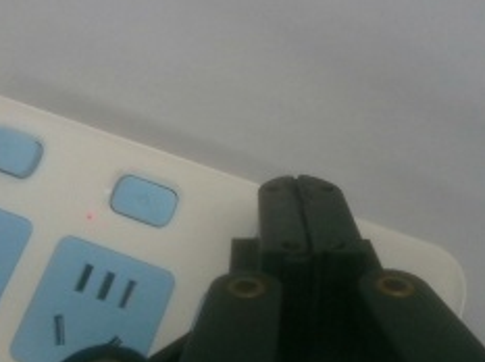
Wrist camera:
**how wide would u say the blue button is
Give it in centimeters. Leave out the unit.**
1.2

**What's the biggest dimension of the blue button in centimeters? Leave out the unit.**
1.8

**What's the z-distance of the blue button from the camera in centimeters? Leave out the unit.**
12.8

**Measure the blue button at (142, 194) to the power strip at (21, 246), straight line. Give it in centimeters. Leave out the unit.**
3.5

